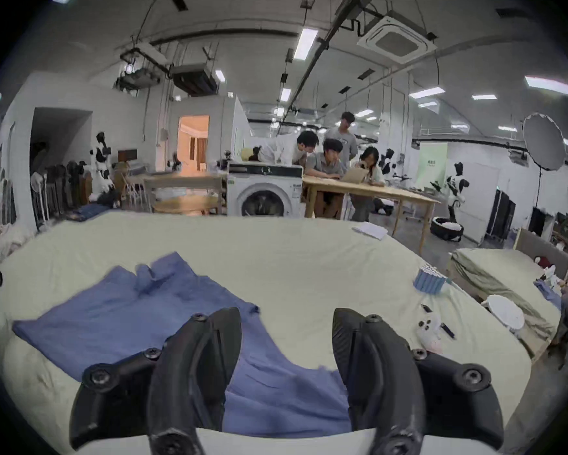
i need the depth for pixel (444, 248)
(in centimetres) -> Approximately 226 cm.
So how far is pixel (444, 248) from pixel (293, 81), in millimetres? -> Approximately 8584 mm.
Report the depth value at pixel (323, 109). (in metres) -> Approximately 8.00 m.
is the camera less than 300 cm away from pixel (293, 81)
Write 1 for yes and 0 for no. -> 0
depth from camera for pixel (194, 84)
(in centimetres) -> Approximately 381 cm.
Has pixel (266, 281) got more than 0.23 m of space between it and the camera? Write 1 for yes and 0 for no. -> 1
